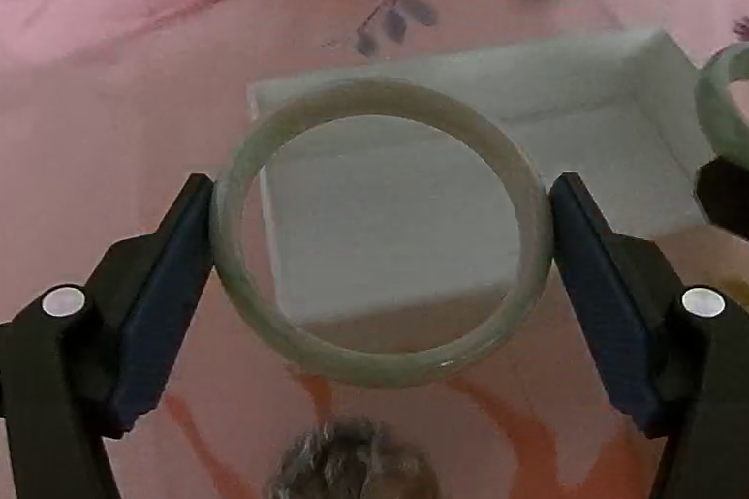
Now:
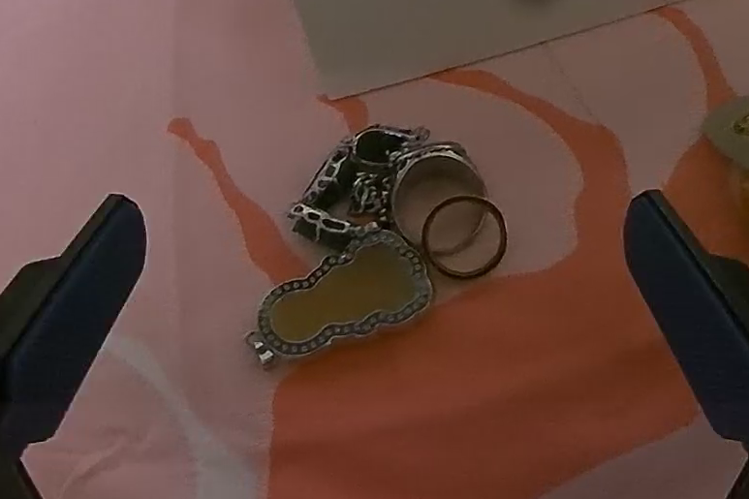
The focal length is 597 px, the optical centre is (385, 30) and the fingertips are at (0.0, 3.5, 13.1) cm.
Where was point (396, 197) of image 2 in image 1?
[364, 496]
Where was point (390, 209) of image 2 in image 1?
out of view
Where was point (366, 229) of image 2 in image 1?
out of view
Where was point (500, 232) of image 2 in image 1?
out of view
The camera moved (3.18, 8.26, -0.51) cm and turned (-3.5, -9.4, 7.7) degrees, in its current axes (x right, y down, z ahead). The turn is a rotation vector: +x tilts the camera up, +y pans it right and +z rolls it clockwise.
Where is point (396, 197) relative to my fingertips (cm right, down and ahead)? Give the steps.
Match in image 1: (364, 496)
Lens distortion: too large to triangulate
Estimated depth ≈ 14.8 cm
Right of the camera ≈ 0.3 cm
Down from the camera ≈ 4.3 cm
From the fingertips = (right, down, depth) - fingertips = (0.3, 4.3, 14.8) - (0.0, 3.5, 13.1) = (0.3, 0.8, 1.7) cm
Would the fingertips close on that exact spot? maybe
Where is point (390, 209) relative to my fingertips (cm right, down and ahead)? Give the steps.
Match in image 1: out of view, so can't triangulate
Estimated depth ≈ 14.7 cm
Right of the camera ≈ 0.1 cm
Down from the camera ≈ 4.6 cm
From the fingertips = (right, down, depth) - fingertips = (0.1, 4.6, 14.7) - (0.0, 3.5, 13.1) = (0.1, 1.1, 1.6) cm
Would the fingertips close on that exact spot? maybe
